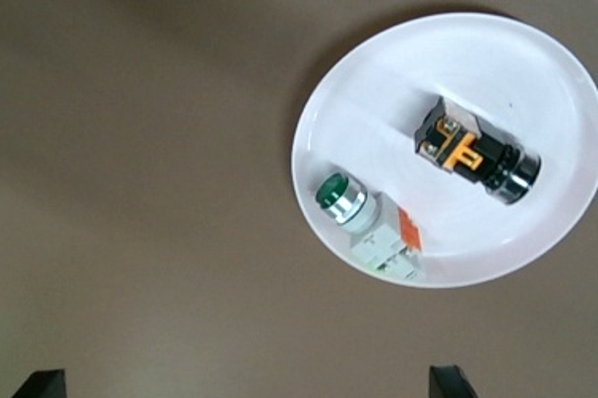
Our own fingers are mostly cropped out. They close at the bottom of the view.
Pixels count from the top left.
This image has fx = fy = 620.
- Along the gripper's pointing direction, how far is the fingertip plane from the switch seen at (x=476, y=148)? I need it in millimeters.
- ~183 mm.
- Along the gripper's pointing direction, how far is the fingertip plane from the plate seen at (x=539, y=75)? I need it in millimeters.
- ~198 mm.
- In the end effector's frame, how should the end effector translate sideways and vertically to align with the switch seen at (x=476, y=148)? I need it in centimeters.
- Right by 11.7 cm / up by 4.2 cm.
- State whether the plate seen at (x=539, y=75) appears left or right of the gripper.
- Right.
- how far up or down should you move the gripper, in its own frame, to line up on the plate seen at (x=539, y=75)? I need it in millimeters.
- Up by 83 mm.
